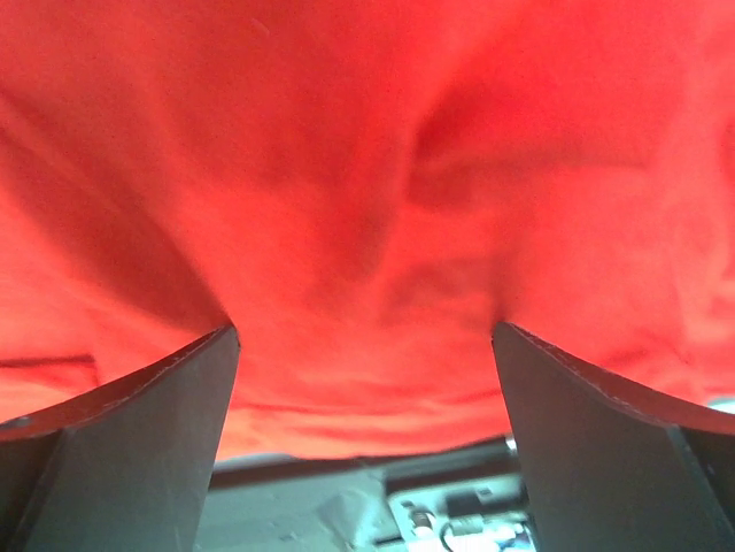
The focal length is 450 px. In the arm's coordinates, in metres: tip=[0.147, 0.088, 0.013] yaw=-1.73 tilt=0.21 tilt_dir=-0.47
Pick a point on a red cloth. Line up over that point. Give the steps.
Red cloth: pixel (361, 181)
Going straight down, the gripper lands at: (364, 332)
Gap right in the image ≈ 0.001 m
Gap up in the image ≈ 0.052 m
Image right, in the arm's axes = (cos(yaw), sin(yaw)) = (cos(-1.73), sin(-1.73)) = (-0.159, -0.987)
Image up, in the arm's axes = (-sin(yaw), cos(yaw)) = (0.987, -0.159)
Move = gap right × image right + gap up × image up = 0.001 × (-0.159, -0.987) + 0.052 × (0.987, -0.159) = (0.051, -0.009) m
Goal = tip + move = (0.147, 0.088) + (0.051, -0.009) = (0.198, 0.079) m
Length of the move = √(0.051² + (-0.009)²) = 0.052 m
Lined up to begin with (within 0.02 m)? 0.052 ≥ 0.02, so no
